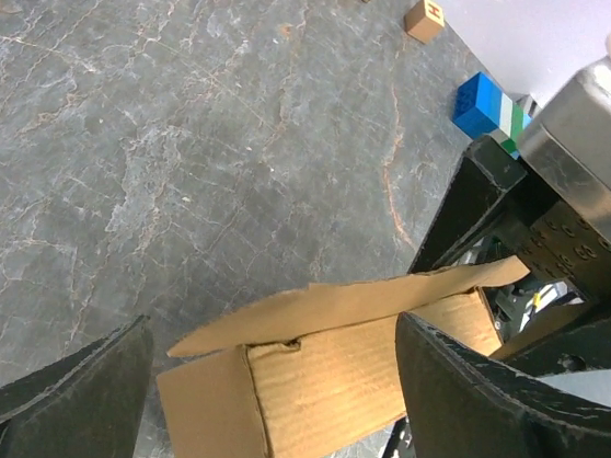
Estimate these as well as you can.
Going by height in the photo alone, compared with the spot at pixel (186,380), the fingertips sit higher.
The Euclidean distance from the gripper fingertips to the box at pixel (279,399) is 49 millimeters.
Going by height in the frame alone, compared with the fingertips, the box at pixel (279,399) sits lower.
